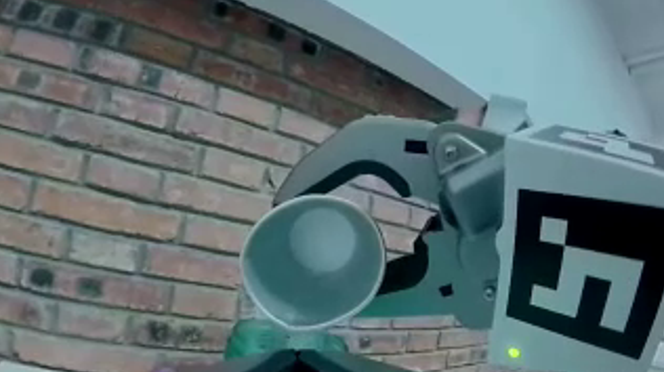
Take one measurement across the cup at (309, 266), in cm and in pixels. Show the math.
Real size ≈ 7.7 cm
Edges: (264, 312), (362, 214)
Size in the image = √((362 − 264)² + (312 − 214)²) = 139 px
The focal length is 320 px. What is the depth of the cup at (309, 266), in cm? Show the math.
Depth = focal length × real size ÷ size in the image = 320 × 7.7 ÷ 139 = 17.7 cm
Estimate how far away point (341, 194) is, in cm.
64.1
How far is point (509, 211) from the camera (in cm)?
9.8
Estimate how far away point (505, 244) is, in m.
0.102
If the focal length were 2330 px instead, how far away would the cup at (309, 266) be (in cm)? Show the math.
Depth = focal length × real size ÷ size in the image = 2330 × 7.7 ÷ 139 = 129.1 cm
